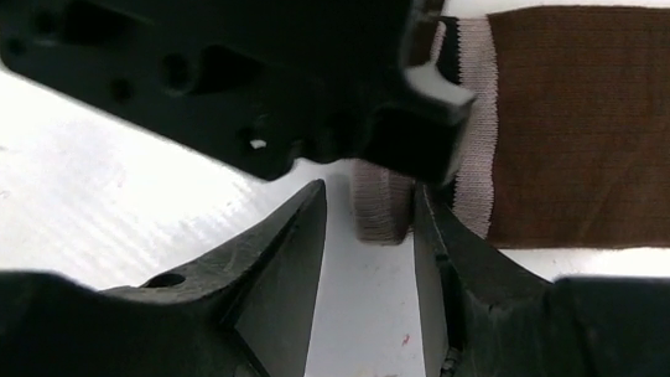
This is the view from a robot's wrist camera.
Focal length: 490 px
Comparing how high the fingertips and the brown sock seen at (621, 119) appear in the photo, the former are lower.
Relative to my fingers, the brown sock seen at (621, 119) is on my right.
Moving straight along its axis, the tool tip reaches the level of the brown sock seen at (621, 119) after 1.0 inches.
